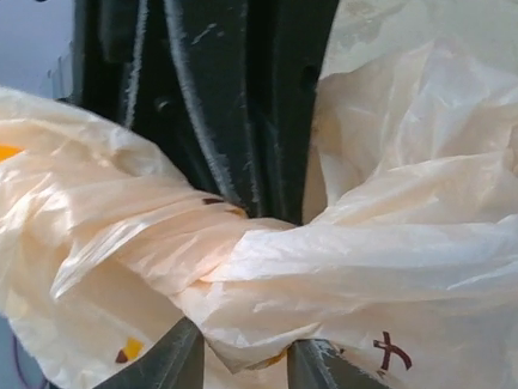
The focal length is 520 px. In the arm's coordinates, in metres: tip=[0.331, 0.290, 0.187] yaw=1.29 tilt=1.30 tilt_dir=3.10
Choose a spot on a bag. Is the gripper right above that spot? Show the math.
Bag: pixel (516, 267)
Going straight down, the gripper lands at: (245, 331)
Offset right in the picture ≈ 0.068 m
Offset up in the picture ≈ 0.009 m
Picture right, in the arm's axes = (cos(yaw), sin(yaw)) = (cos(1.29), sin(1.29)) = (0.277, 0.961)
Picture up, in the arm's axes = (-sin(yaw), cos(yaw)) = (-0.961, 0.277)
Move = offset right · picture right + offset up · picture up = 0.068 · (0.277, 0.961) + 0.009 · (-0.961, 0.277) = (0.010, 0.068) m
Goal = tip + move = (0.331, 0.290) + (0.010, 0.068) = (0.341, 0.358) m
Length of the move = √(0.010² + 0.068²) = 0.069 m
Lined up (within 0.02 m)? 0.069 ≥ 0.02, so no
